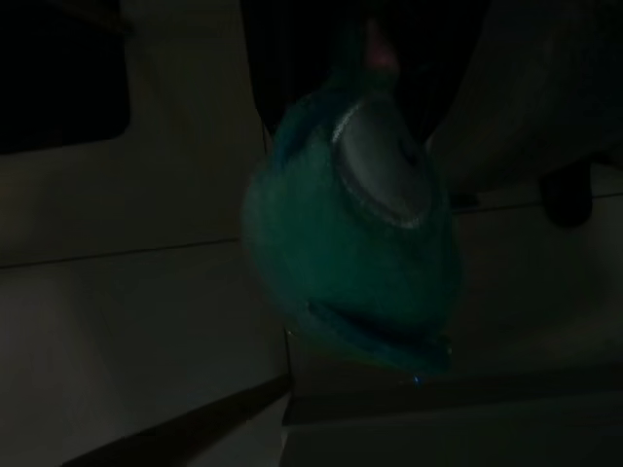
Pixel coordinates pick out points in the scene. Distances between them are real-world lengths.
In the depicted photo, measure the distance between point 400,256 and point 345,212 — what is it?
0.041ft

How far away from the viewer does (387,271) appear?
0.217ft

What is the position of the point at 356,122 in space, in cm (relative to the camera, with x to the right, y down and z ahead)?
(0.7, -1.9, 6.3)

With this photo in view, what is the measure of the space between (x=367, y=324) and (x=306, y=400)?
57.8 cm

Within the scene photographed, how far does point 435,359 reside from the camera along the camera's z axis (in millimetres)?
69

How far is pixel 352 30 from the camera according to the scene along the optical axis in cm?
6.5

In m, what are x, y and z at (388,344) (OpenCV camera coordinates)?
(0.014, 0.019, 0.070)

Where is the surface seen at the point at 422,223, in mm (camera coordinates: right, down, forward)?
(20, -3, 68)

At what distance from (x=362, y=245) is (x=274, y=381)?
1.796 feet

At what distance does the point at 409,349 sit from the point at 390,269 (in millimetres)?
15

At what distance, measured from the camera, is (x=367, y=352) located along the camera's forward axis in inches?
2.91

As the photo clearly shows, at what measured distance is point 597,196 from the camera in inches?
23.73

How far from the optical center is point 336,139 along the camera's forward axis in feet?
0.214

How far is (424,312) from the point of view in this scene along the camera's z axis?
6.8cm

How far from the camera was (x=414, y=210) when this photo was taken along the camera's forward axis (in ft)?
0.220

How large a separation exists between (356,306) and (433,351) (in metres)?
0.016

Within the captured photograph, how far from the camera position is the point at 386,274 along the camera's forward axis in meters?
0.066
